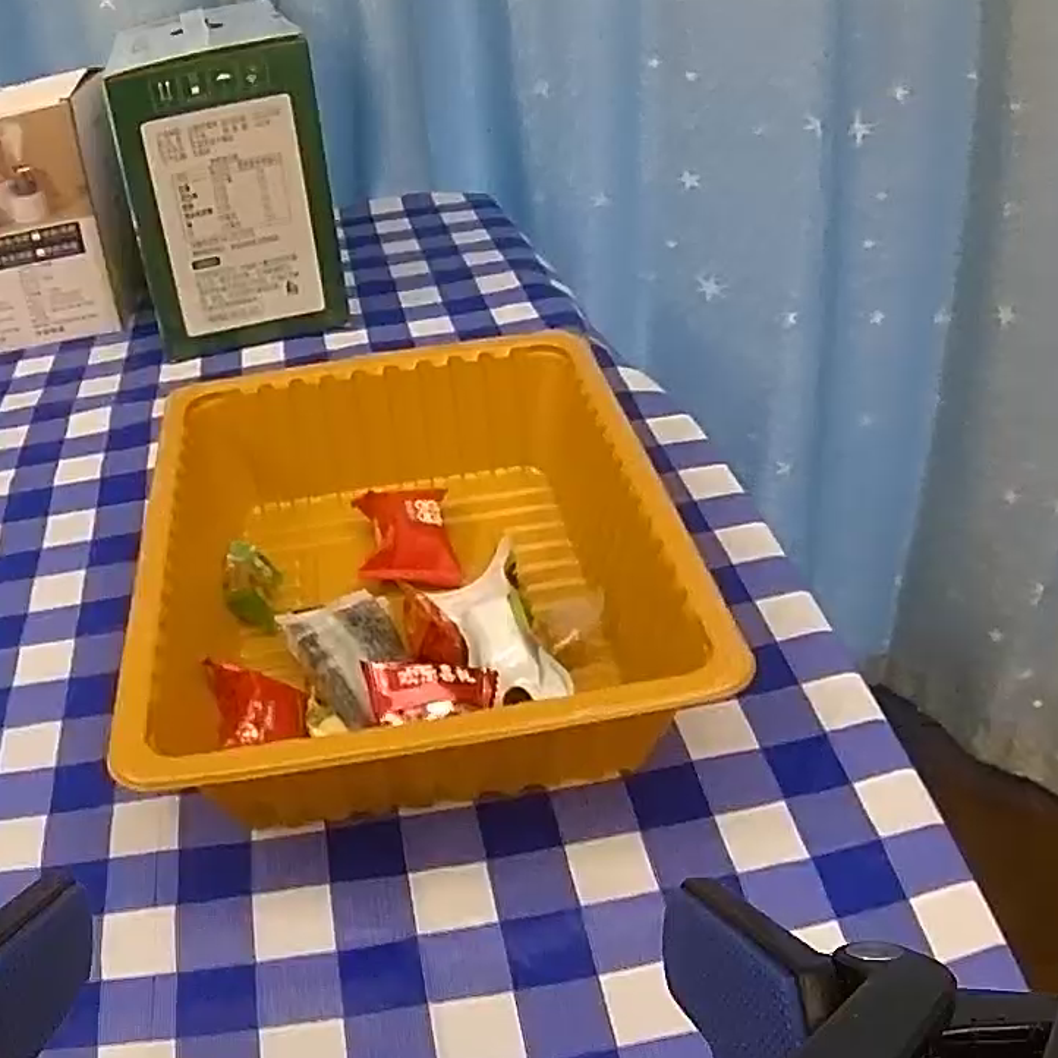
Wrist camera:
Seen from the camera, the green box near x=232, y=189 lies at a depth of 64.0 centimeters.
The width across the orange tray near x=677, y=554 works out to 21.5 centimeters.
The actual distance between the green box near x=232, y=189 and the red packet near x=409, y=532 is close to 29.1 centimeters.
